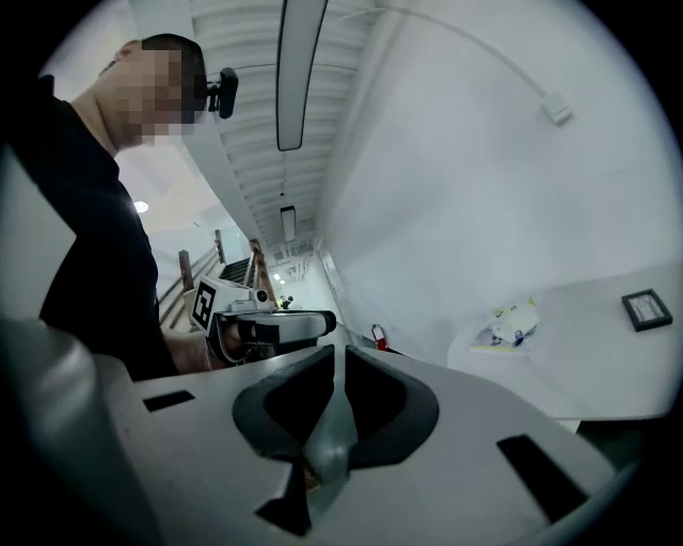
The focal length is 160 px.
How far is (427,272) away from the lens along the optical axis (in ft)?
3.43

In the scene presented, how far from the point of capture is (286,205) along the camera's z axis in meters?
2.50

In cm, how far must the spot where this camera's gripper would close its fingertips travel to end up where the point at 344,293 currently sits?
308.6

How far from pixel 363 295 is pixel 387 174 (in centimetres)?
164.6

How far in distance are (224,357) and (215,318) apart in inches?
2.01

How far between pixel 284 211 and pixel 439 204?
1.91 meters

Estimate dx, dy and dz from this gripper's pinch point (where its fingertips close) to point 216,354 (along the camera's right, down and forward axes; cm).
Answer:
(-14.8, 5.0, 4.8)

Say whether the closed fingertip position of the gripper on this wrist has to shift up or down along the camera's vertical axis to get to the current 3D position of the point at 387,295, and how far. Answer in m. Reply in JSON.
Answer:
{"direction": "down", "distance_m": 0.212}

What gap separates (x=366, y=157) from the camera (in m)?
1.18

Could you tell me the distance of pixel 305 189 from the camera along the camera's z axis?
228.4cm

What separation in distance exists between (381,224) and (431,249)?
53.6 cm

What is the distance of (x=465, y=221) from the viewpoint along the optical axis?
672 millimetres

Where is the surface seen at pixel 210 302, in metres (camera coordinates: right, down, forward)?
(-0.167, 0.040, 0.169)

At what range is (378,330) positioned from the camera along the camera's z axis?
195.0 centimetres

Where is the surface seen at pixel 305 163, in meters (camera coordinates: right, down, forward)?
(-0.458, -1.338, 1.768)

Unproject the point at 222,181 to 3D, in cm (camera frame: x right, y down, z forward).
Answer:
(-119.6, -88.9, 126.6)

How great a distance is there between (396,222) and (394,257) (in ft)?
1.03

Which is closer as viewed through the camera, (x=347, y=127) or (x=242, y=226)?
(x=347, y=127)

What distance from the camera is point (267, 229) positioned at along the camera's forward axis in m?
2.99

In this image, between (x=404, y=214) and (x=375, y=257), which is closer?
(x=404, y=214)

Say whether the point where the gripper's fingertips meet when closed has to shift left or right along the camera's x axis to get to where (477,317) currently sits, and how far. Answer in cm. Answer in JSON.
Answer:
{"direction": "right", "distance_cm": 77.6}

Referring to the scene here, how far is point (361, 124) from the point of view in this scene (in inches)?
41.46

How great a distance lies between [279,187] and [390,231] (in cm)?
167.6

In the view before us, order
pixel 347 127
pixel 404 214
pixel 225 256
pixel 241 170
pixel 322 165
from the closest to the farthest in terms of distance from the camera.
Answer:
pixel 404 214
pixel 347 127
pixel 241 170
pixel 322 165
pixel 225 256

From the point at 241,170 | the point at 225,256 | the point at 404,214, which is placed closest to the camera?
the point at 404,214

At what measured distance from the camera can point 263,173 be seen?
5.363 ft
